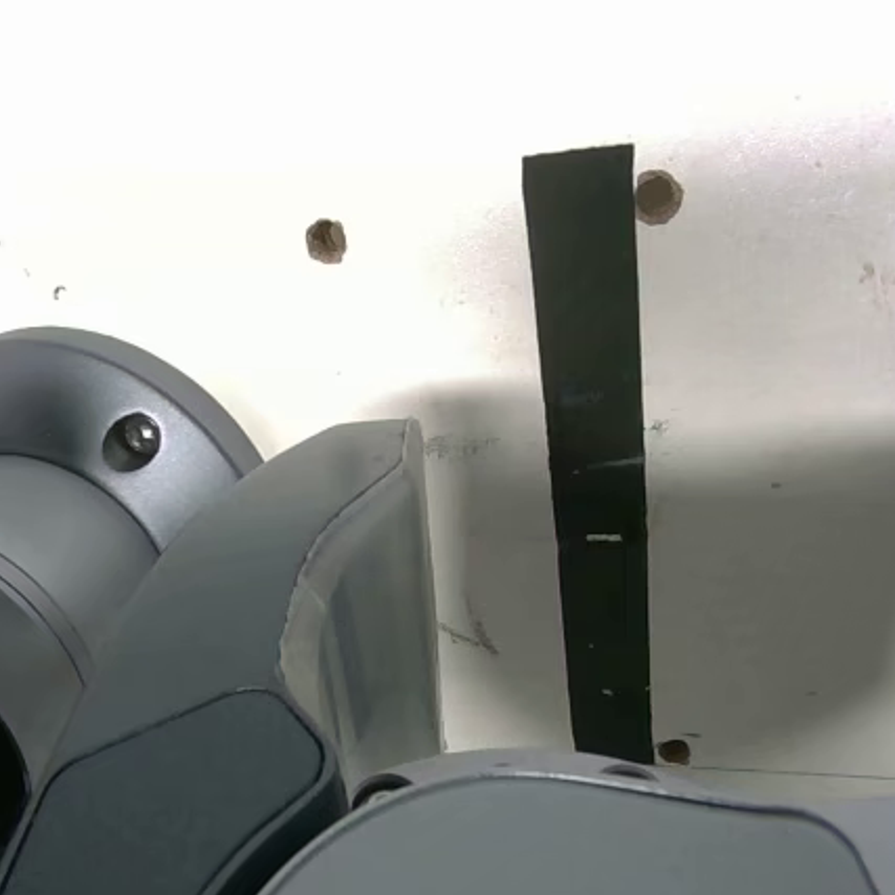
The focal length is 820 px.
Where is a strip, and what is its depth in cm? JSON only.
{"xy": [575, 193], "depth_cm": 15.1}
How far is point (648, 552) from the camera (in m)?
0.183
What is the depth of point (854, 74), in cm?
13.3
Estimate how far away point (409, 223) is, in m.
0.160
